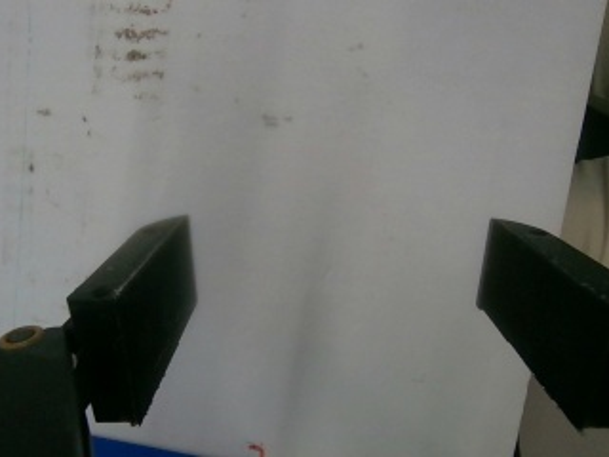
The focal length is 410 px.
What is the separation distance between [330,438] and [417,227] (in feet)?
0.425

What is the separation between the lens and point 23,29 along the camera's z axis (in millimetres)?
220

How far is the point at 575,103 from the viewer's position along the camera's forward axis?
0.705 feet

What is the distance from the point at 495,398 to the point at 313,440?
0.105 meters

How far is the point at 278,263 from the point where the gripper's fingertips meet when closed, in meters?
0.116

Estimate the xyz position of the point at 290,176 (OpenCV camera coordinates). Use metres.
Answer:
(-0.008, -0.028, 0.223)

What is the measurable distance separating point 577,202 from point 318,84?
260mm

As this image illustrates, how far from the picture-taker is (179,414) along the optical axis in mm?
237

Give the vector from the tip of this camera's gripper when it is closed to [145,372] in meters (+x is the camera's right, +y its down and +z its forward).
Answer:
(-0.038, 0.020, -0.036)

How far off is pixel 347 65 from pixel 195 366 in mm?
185

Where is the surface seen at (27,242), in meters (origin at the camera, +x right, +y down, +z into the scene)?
(-0.158, 0.008, 0.231)

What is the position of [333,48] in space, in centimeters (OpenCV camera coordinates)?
(1.5, -9.4, 21.6)

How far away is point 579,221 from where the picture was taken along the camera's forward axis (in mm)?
338

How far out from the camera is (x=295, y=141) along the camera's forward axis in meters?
0.221

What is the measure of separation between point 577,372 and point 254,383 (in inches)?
7.40

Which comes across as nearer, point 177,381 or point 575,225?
point 177,381

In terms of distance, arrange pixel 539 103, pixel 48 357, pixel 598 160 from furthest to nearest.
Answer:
pixel 598 160 → pixel 539 103 → pixel 48 357

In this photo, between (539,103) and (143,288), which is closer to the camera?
(143,288)

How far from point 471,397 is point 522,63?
181 mm

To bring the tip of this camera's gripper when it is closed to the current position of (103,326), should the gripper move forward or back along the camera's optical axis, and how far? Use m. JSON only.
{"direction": "back", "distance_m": 0.045}

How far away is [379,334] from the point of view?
9.00 inches

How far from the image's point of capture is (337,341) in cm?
23.0

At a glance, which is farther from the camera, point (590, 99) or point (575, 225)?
point (590, 99)

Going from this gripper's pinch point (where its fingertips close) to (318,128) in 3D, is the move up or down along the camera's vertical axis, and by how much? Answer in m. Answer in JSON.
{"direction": "up", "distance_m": 0.061}

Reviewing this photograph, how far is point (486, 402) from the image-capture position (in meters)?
0.230

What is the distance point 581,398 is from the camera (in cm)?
7.4

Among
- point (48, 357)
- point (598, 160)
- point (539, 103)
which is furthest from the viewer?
point (598, 160)
